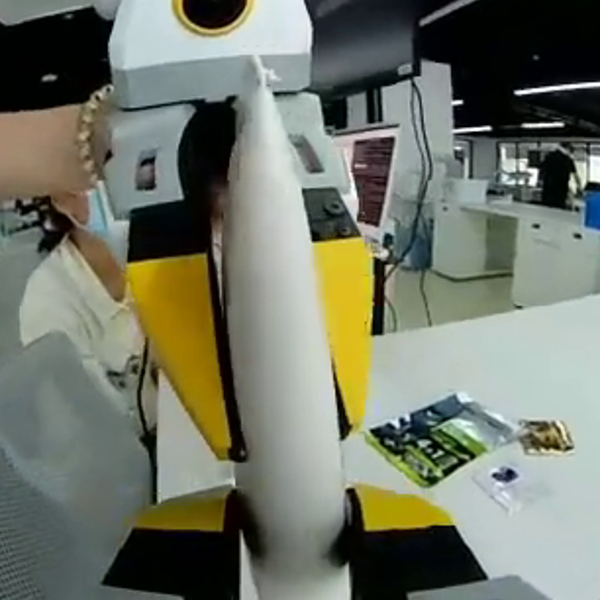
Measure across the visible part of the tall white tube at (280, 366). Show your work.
True size ≈ 2.0 cm
Edge pixels: (234, 371), (330, 361)
Apparent size = √((330 - 234)² + (371 - 361)²) = 97 px
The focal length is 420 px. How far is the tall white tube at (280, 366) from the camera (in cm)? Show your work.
Distance = focal length · true size / apparent size = 420 · 2.0 / 97 = 8.7 cm
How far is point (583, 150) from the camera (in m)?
4.535
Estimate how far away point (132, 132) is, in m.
0.134
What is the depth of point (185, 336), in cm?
8.9
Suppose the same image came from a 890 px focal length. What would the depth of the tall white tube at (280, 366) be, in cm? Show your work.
Distance = focal length · true size / apparent size = 890 · 2.0 / 97 = 18.4 cm
